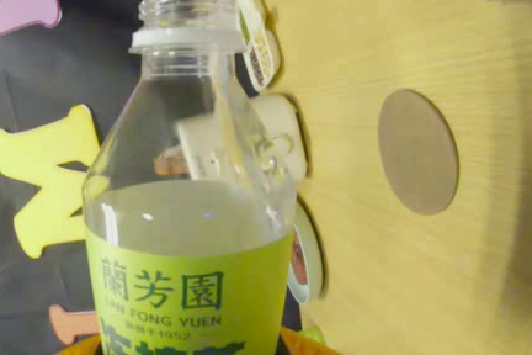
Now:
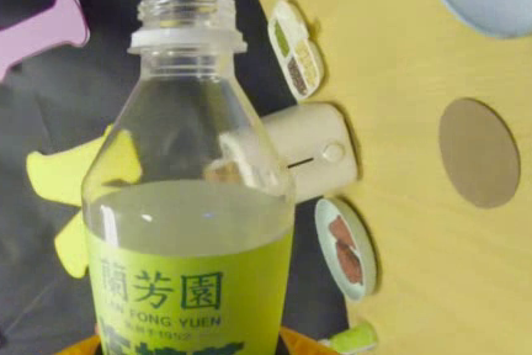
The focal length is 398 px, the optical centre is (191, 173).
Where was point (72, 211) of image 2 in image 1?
[32, 190]
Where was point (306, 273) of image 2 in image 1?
hidden
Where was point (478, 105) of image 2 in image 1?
[417, 97]
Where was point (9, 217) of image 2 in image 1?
out of view
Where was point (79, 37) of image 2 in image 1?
[51, 18]
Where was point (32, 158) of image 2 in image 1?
out of view
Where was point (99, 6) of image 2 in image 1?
out of view
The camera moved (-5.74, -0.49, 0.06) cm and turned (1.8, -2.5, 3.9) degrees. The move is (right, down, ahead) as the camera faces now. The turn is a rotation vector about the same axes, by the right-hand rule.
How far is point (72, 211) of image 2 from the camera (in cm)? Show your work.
Match in image 1: (32, 190)
Lens distortion: too large to triangulate
Depth by eye: about 84.2 cm
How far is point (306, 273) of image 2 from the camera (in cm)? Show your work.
Match in image 1: hidden, so can't triangulate
Depth by eye: about 80.5 cm
